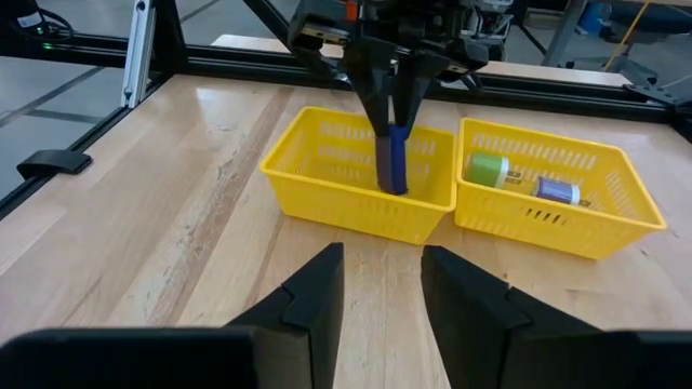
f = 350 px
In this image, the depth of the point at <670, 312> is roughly 26.0 cm.
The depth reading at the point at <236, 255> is 27.6 cm.
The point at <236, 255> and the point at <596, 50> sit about 340.4 cm from each other.
